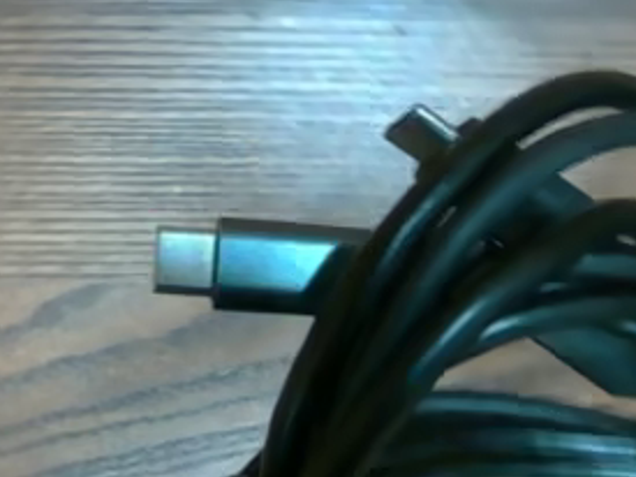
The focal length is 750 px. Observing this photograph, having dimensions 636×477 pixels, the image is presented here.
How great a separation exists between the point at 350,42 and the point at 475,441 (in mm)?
166

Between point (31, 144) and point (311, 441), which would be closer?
point (311, 441)

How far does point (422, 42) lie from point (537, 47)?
1.47 inches

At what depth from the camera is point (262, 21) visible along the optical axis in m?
0.233

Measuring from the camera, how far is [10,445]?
231mm

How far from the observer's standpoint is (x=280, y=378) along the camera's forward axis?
238mm

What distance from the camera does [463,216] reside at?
83 millimetres

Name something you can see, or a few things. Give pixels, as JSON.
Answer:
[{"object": "cables", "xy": [572, 339]}]

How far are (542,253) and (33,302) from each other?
0.606 feet

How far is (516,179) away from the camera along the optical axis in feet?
0.272

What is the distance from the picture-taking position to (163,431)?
0.235 m

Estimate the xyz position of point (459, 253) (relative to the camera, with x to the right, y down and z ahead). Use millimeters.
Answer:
(15, 2, 83)

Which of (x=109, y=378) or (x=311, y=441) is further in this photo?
(x=109, y=378)

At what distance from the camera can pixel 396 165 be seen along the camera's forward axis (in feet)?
0.783

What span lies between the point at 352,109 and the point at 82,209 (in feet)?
0.293

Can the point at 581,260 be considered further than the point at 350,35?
No

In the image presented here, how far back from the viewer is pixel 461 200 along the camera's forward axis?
0.085 metres

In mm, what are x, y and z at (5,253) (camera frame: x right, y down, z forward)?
(-96, 5, 229)
